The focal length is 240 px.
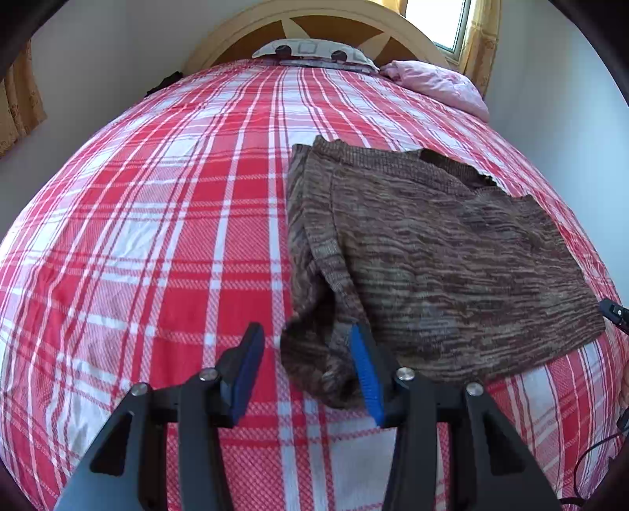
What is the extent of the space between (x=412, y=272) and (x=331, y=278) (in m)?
0.064

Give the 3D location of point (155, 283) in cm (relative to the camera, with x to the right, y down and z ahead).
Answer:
(-10.2, 1.1, 14.0)

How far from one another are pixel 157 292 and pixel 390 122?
0.463 m

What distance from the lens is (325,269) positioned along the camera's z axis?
0.130 metres

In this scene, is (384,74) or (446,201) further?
(384,74)

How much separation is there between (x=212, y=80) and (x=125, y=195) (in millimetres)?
688

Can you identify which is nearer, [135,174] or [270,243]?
[270,243]

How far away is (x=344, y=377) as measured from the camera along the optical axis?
111 mm

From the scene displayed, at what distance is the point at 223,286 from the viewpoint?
14.5cm

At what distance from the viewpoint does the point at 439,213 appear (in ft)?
0.649

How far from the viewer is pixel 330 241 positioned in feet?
0.469

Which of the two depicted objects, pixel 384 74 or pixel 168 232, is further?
pixel 384 74

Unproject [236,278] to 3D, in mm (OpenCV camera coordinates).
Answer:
(-45, 8, 149)

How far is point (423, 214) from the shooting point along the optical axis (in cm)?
19.2

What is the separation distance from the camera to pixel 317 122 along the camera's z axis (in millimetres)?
320

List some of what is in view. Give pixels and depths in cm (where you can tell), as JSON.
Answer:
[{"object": "rounded wooden headboard", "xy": [337, 28]}, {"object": "brown marled knit sweater", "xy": [451, 244], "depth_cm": 17.6}, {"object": "patterned pillow", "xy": [310, 49]}, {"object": "pink pillow", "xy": [440, 84], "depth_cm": 77.8}]

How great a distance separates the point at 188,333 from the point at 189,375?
25mm

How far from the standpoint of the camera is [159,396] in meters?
0.063
